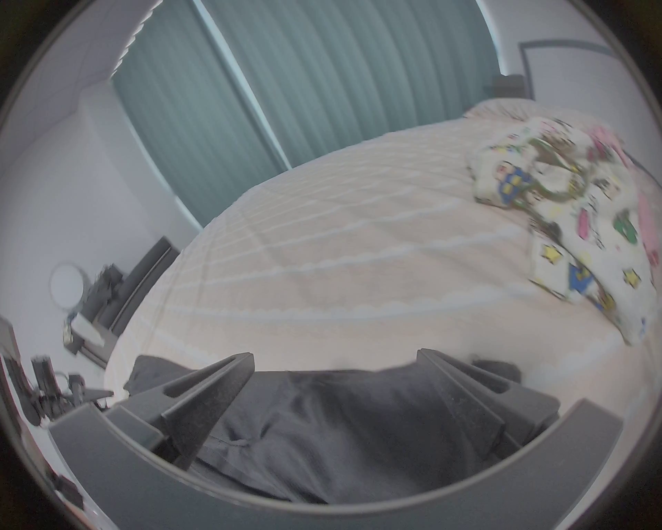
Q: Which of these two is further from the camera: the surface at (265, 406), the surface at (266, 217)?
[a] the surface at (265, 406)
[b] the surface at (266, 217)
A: b
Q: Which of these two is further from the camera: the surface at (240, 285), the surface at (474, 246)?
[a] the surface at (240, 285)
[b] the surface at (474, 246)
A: a
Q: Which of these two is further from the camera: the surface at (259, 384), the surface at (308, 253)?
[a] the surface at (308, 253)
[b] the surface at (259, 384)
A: a
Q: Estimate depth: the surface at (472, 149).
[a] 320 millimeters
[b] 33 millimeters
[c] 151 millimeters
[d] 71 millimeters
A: a
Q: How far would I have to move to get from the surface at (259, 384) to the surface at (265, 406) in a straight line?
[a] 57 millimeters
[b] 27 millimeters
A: b
